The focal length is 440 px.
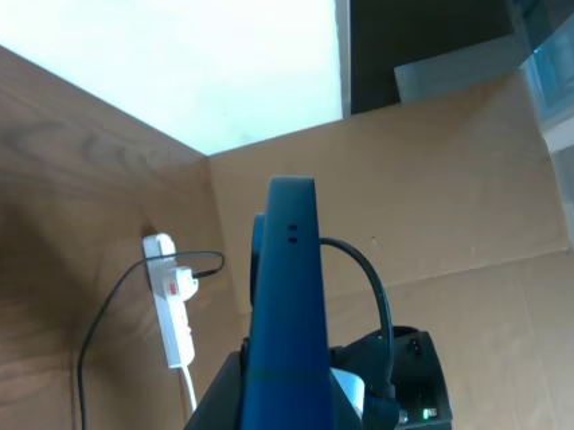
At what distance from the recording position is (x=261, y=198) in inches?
42.85

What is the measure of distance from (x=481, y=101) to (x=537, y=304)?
1.517 feet

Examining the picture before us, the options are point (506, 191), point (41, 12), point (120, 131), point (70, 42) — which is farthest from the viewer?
point (506, 191)

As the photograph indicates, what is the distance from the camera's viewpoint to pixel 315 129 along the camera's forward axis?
1.070 metres

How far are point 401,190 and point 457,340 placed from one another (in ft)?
1.183

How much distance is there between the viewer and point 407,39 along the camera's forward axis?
0.972 meters

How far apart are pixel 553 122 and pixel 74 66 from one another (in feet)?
8.688

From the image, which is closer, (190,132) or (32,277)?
(32,277)

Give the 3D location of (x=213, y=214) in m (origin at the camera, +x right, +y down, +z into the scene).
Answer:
(-0.182, -0.001, 1.068)

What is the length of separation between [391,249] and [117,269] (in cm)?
64.0

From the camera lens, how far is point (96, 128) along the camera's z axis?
614 millimetres

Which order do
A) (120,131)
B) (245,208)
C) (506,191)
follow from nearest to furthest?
(120,131) < (506,191) < (245,208)

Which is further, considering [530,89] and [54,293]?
[530,89]

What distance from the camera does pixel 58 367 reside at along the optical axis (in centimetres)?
43.1

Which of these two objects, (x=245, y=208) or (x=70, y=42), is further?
(x=245, y=208)

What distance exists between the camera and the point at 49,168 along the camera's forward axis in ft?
1.604

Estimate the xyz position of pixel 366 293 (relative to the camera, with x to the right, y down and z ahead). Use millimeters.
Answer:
(184, 184, 1022)

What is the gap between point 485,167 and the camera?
979 millimetres

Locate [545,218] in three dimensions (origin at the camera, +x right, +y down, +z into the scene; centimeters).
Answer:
(55.7, 0.7, 94.8)

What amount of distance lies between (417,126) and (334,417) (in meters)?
1.024

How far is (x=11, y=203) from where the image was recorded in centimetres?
41.9

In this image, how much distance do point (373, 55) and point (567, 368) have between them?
0.796m

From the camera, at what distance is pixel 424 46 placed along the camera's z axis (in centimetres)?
97.9
